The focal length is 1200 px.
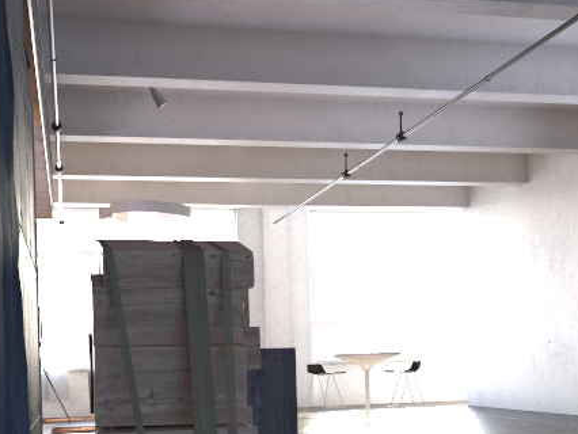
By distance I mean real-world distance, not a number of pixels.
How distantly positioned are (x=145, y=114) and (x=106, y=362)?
10.7m

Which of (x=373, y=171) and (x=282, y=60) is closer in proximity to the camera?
(x=282, y=60)

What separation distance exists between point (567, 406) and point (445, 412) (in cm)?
238

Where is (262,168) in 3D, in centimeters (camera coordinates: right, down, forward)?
(-36, -67, 1741)

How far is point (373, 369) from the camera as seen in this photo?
23211mm

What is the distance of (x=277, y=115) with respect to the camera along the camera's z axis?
14561 mm

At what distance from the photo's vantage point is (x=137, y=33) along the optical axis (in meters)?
11.4

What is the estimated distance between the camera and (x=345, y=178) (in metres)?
16.2

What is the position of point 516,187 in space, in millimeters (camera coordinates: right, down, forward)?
(3516, -474, 18586)

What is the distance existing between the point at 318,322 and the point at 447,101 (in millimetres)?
9297

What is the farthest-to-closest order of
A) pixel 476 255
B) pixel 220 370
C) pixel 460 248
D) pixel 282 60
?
pixel 460 248
pixel 476 255
pixel 282 60
pixel 220 370

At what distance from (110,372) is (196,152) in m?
13.6

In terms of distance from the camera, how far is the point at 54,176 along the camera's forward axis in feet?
56.1

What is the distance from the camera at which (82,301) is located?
2239cm

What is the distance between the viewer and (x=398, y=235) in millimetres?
23745

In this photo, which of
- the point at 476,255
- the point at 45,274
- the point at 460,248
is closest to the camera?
the point at 476,255

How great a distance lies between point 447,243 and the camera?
78.4 feet

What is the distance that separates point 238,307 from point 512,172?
576 inches

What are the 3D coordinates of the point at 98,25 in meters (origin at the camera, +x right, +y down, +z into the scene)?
(-1.67, -1.69, 11.37)

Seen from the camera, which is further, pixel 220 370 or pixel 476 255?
pixel 476 255

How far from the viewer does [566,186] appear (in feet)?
54.5

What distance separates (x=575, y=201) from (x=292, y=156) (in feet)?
13.4

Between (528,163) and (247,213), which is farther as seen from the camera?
(247,213)
